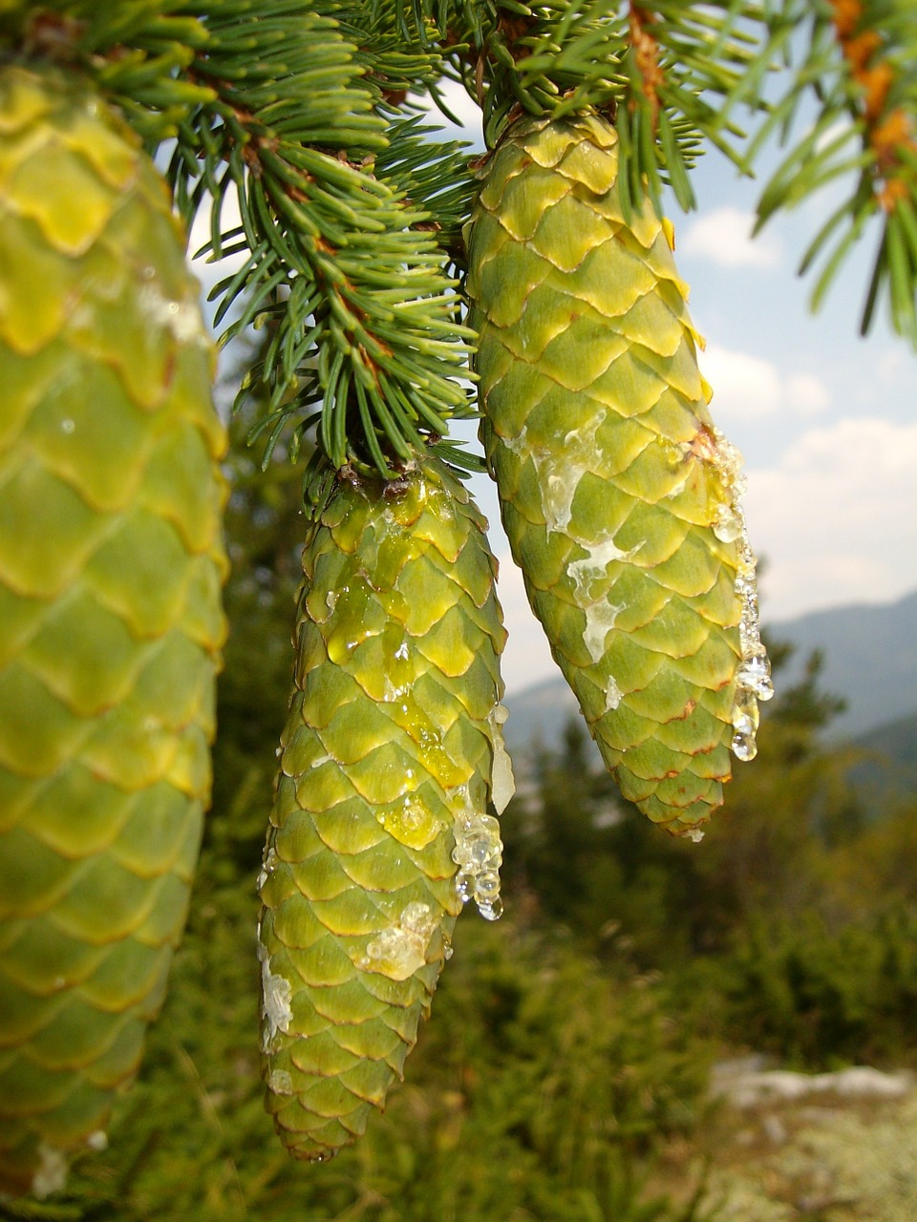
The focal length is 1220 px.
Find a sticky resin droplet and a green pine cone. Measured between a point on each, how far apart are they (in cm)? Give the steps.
Sticky resin droplet: at (746, 596), depth ≈ 18.7 cm
Green pine cone: at (612, 467), depth ≈ 17.2 cm
Difference across the image ≈ 2.9 cm
Depth difference = 18.7 − 17.2 = 1.5 cm
Total distance = √(difference across the image² + depth difference²) = √(2.9² + 1.5²) = 3.3 cm
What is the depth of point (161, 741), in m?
0.128
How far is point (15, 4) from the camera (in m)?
0.123
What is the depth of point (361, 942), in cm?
17.3
